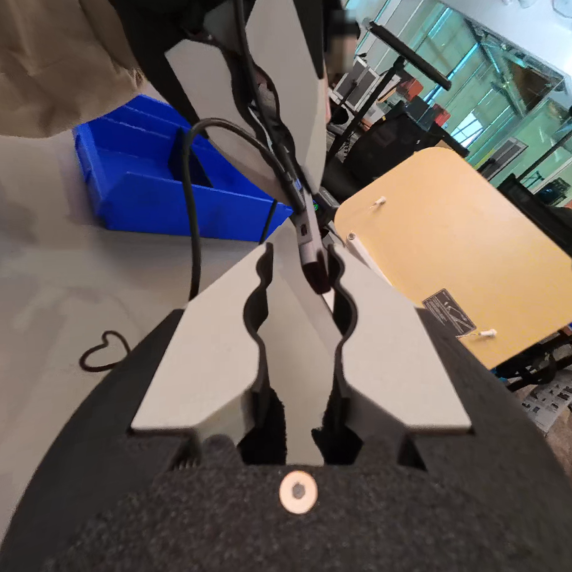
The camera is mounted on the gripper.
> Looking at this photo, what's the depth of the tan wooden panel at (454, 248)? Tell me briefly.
About 45.7 centimeters from the camera.
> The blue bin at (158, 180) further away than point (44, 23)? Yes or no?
yes
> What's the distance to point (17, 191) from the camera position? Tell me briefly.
Estimated at 38.2 centimeters.
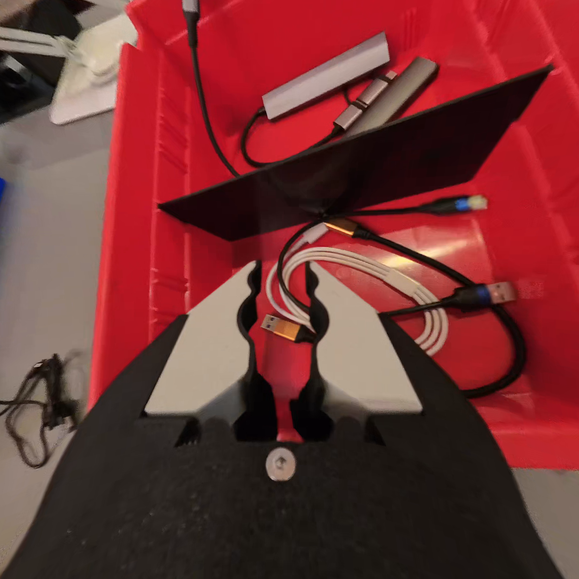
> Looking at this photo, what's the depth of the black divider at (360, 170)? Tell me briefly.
About 14.6 centimeters from the camera.
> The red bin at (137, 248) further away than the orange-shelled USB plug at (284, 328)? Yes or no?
no
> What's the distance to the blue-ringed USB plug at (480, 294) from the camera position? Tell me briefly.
Estimated at 14.8 centimeters.
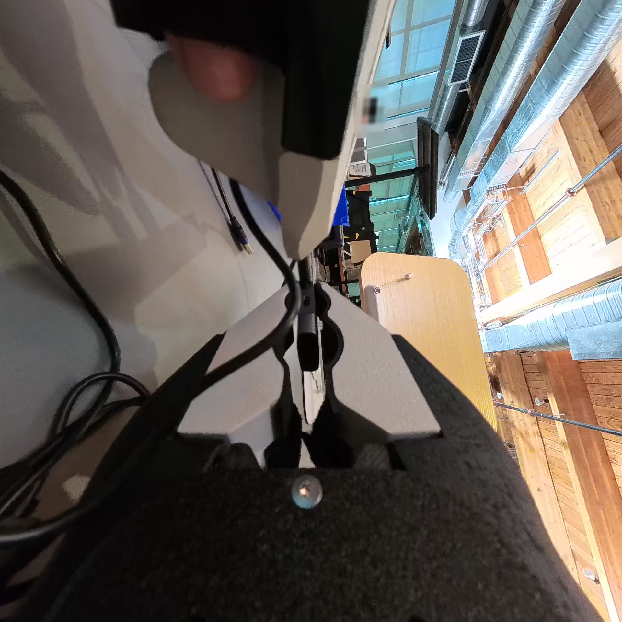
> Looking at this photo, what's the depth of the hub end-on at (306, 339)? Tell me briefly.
About 10.2 centimeters from the camera.
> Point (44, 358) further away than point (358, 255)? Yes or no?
no
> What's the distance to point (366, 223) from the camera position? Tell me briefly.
Estimated at 212.1 centimeters.
